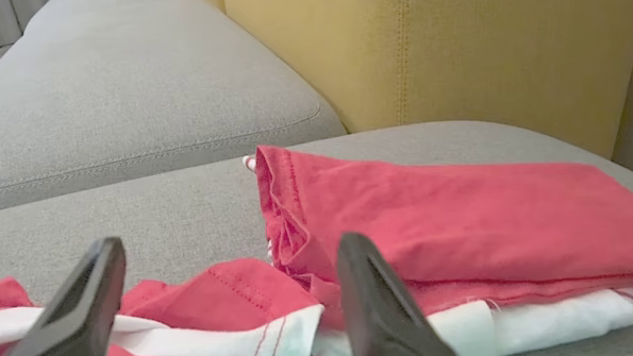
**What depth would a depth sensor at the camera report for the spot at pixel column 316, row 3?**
72.0 centimetres

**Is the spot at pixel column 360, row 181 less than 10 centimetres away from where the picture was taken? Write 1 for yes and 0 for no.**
0

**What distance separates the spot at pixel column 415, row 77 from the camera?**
58.9 centimetres

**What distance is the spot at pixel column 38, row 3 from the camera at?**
316.3 centimetres

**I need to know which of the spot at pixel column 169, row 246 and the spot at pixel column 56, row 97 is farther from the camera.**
the spot at pixel column 56, row 97

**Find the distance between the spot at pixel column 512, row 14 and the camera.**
57.1 centimetres

